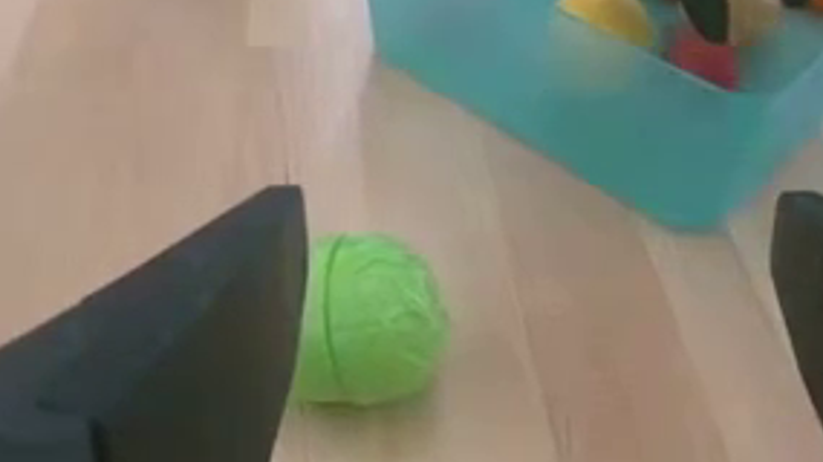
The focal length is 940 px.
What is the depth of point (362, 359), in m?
0.250
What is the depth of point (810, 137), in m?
0.383
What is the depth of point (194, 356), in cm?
7.4
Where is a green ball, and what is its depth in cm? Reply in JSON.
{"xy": [376, 324], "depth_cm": 25.1}
